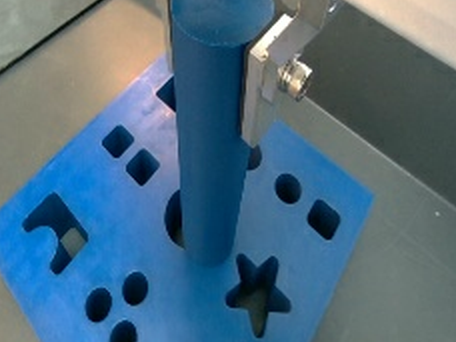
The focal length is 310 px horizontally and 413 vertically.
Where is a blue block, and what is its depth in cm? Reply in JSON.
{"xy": [87, 251], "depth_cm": 23.8}
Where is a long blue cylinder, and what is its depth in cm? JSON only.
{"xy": [217, 13], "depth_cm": 11.5}
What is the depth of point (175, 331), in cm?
21.2
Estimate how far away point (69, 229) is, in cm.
29.6
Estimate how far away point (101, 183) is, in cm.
26.5
